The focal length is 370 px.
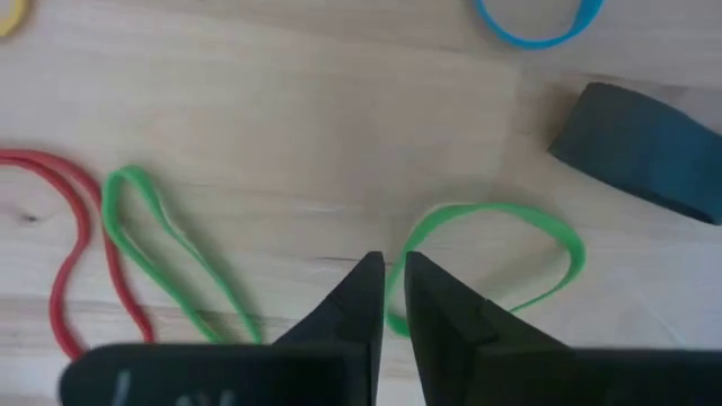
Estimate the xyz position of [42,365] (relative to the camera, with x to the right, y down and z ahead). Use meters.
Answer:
(-0.117, 0.061, 0.135)

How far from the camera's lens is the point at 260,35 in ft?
0.313

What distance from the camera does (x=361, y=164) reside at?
0.360 ft

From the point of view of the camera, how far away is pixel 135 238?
0.116 m

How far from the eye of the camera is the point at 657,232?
0.123m

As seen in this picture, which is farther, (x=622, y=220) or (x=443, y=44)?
(x=622, y=220)

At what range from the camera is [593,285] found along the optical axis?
0.428ft

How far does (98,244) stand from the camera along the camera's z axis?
4.59 inches

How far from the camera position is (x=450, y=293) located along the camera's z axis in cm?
7.3

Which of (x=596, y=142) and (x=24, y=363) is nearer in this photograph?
(x=596, y=142)

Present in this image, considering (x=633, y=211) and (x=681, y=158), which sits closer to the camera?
(x=681, y=158)

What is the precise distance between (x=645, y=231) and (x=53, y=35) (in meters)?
0.185

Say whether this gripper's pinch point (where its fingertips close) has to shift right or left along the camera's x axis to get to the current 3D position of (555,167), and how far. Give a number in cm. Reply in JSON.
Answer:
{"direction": "right", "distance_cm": 5.0}

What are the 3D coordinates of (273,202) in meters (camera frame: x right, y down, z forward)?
(-0.027, 0.000, 0.113)

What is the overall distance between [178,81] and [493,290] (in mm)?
119

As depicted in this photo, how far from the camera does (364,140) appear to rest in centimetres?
10.7

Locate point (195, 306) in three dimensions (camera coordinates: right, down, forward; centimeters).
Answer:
(-5.7, 3.6, 12.7)

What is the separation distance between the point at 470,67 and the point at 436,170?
31 mm

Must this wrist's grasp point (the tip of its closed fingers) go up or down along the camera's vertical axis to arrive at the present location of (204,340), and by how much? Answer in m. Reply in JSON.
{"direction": "down", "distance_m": 0.032}

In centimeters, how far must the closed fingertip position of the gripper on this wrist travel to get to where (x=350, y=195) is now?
2.5

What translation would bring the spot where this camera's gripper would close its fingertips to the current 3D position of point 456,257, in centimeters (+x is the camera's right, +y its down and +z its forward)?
(2.2, 0.0, 1.4)

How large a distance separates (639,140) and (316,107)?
8.7 centimetres

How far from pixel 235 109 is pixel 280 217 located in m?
0.034

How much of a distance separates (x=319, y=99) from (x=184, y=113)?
0.038 m

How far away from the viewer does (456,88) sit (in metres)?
0.102
